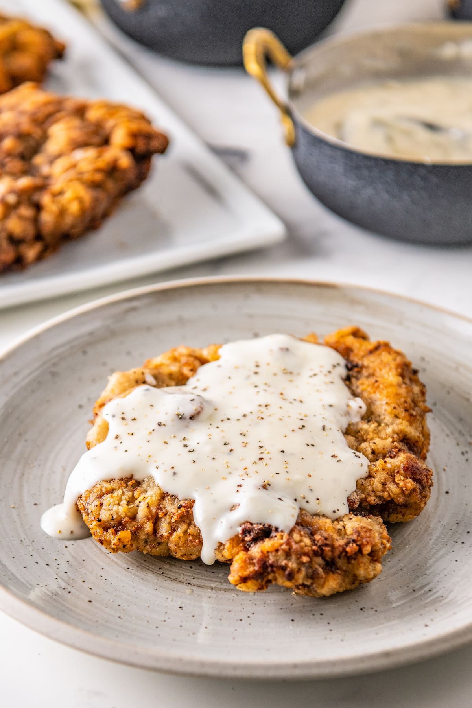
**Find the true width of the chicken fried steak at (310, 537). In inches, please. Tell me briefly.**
Somewhere near 5.7 inches.

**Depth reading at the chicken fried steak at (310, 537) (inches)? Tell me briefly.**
18.9 inches or so.

